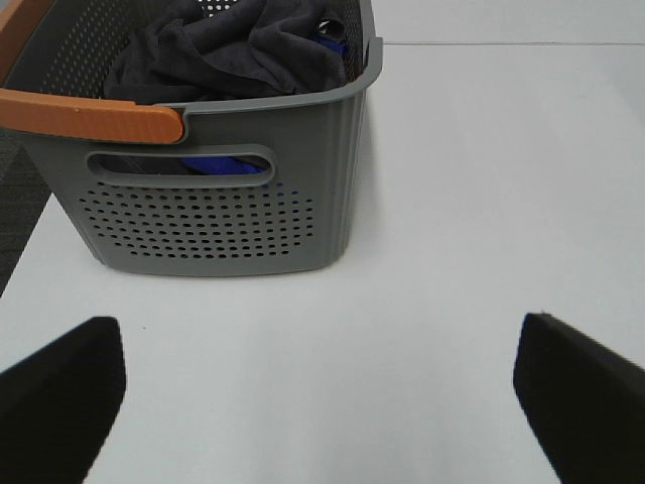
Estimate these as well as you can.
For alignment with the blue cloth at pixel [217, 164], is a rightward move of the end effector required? No.
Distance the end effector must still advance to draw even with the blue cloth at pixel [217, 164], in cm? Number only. 33.2
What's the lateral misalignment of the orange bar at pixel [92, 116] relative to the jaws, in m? left: 0.127
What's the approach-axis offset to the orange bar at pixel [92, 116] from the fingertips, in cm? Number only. 18.9
